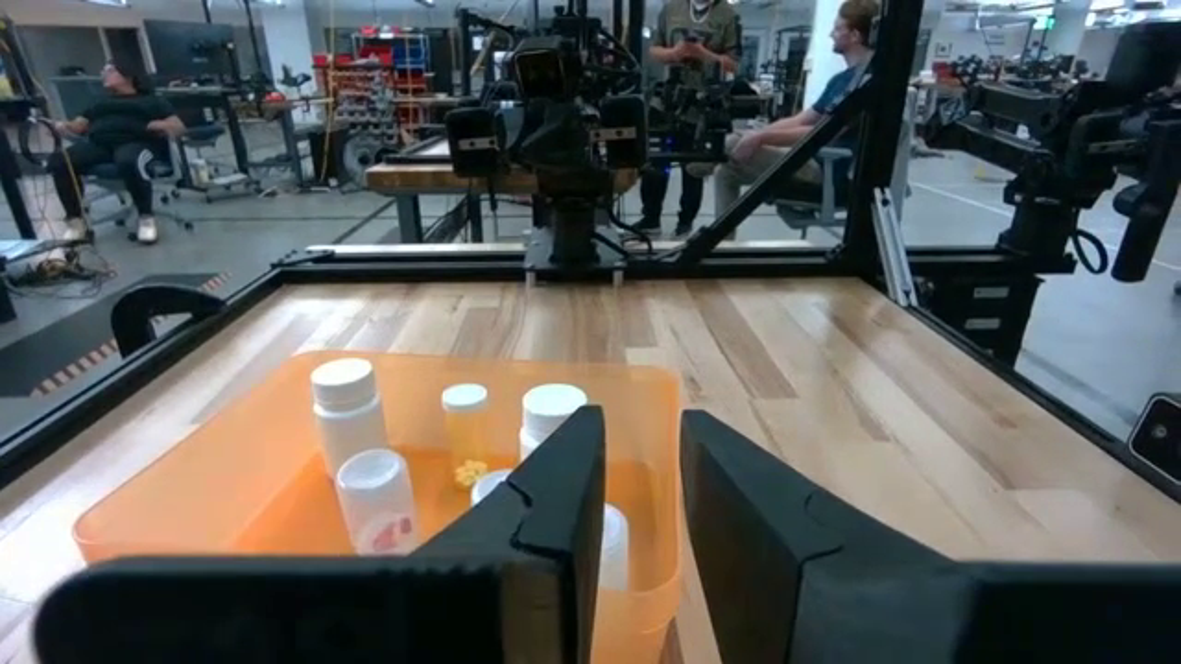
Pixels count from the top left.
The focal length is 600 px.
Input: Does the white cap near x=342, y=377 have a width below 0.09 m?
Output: Yes.
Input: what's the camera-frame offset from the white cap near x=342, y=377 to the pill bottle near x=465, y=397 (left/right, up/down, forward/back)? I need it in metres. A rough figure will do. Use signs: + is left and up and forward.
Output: -0.08, -0.01, -0.01
